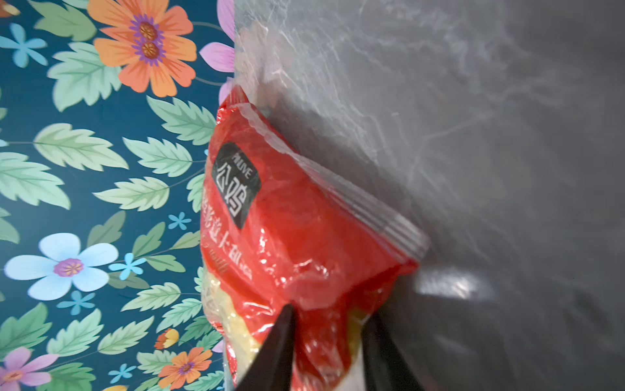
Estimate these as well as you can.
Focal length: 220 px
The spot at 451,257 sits 6.9 cm from the camera.
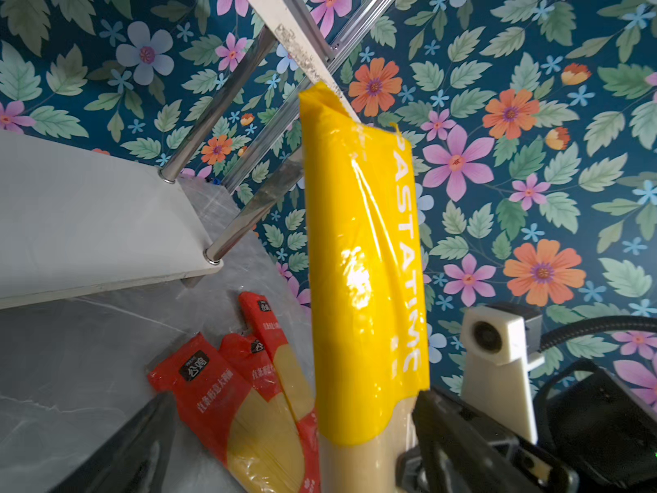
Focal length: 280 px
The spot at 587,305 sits 55.8 cm from the camera.
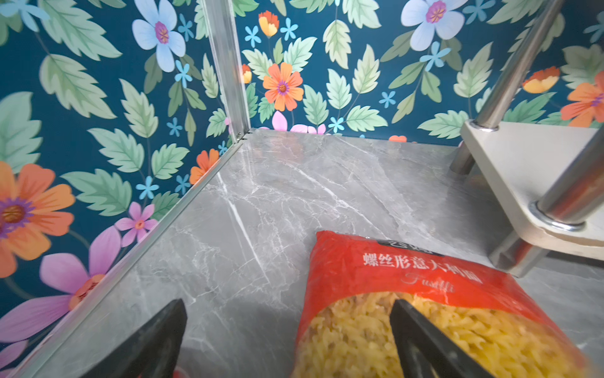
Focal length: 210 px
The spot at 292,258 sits 22.3 cm from the camera.
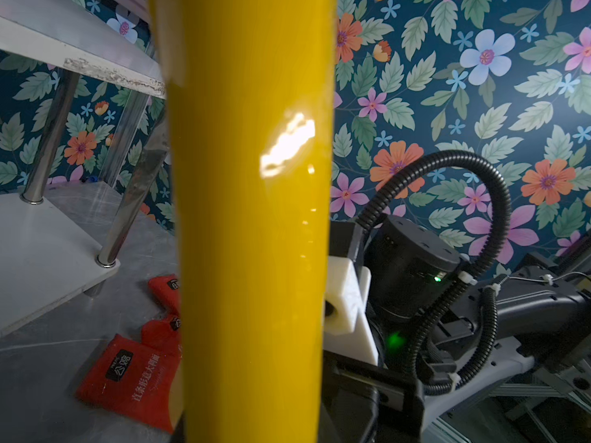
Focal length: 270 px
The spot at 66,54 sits 16.2 cm from the camera.
